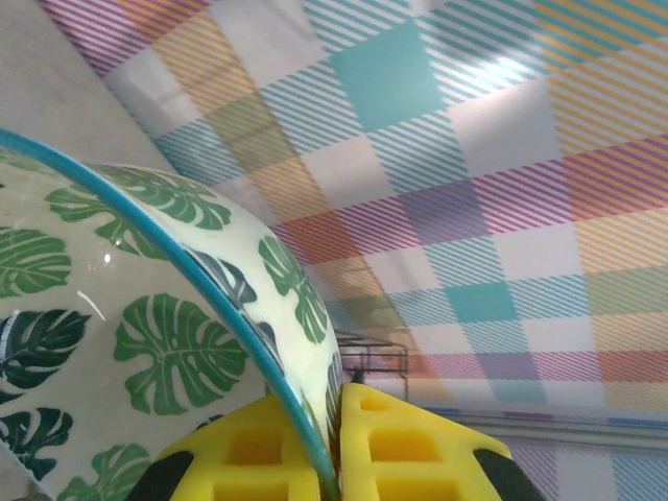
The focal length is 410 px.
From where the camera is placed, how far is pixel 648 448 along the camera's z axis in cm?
69.1

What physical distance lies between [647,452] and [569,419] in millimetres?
119

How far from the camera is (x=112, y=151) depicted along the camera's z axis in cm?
45.9

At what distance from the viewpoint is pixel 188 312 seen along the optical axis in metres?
0.14

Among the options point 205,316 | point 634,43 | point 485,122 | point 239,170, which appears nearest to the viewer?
point 205,316

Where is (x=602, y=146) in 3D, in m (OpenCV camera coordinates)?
(0.256, -0.098, 0.377)

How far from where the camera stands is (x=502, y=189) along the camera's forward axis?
440 mm

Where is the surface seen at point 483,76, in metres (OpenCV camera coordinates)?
(0.139, -0.156, 0.362)

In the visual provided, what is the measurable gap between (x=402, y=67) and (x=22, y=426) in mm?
373

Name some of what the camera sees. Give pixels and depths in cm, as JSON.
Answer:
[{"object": "cream bowl", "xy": [157, 344], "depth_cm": 13.8}]

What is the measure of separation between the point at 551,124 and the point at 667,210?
0.15 m

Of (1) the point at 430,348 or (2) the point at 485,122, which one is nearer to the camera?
(2) the point at 485,122

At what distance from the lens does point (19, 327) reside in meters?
0.13

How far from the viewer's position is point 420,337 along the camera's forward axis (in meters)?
0.69

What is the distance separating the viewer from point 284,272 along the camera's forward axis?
0.09m

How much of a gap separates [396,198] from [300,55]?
19.2 cm

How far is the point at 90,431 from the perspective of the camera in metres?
0.13
